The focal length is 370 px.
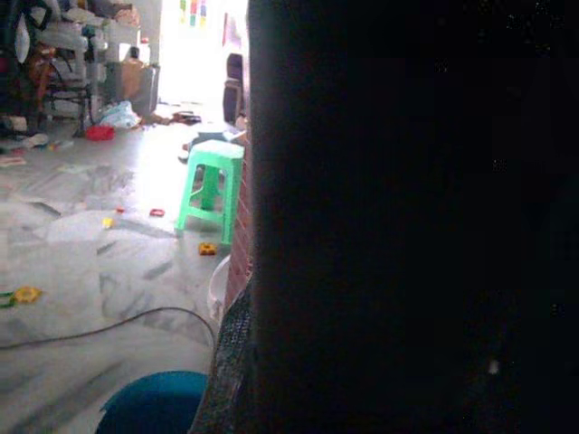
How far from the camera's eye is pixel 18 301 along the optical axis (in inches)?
45.94

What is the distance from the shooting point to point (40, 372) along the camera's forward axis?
3.158ft

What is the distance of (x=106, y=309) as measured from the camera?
3.917 ft

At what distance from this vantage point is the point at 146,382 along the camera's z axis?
2.329 feet

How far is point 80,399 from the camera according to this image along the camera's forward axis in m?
0.918

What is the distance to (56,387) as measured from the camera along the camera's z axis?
93.6 centimetres

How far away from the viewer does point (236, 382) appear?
2.57 inches

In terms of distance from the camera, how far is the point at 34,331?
1072 mm
